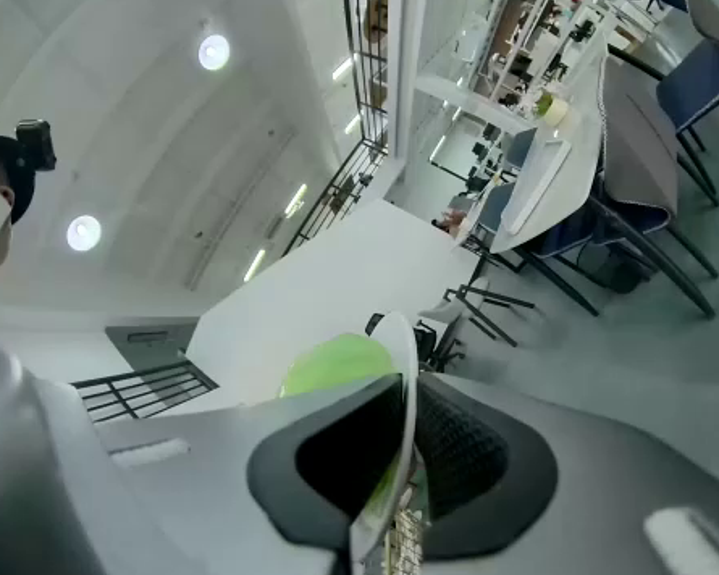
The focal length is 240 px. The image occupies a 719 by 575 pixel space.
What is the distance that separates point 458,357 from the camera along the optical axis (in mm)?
2696

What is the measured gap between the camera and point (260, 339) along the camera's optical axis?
3822 millimetres

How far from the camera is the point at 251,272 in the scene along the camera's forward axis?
7.794 metres

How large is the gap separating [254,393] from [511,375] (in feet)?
11.915

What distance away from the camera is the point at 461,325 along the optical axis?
3167 millimetres

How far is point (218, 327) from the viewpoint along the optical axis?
13.428 feet

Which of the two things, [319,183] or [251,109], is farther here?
[319,183]

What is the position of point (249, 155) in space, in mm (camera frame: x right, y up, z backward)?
(-2867, 3166, -5556)

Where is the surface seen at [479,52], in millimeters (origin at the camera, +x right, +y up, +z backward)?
(1421, 3087, -2090)

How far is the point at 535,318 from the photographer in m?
1.593

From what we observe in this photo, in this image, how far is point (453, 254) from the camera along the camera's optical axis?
3.380 metres

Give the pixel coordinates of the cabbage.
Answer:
(332, 369)

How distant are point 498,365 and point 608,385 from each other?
112.7cm

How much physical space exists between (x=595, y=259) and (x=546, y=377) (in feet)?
2.533

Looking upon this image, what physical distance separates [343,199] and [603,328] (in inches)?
222.91

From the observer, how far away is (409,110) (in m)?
3.729

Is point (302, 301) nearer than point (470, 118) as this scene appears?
Yes

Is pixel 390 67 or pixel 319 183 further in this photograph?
pixel 319 183
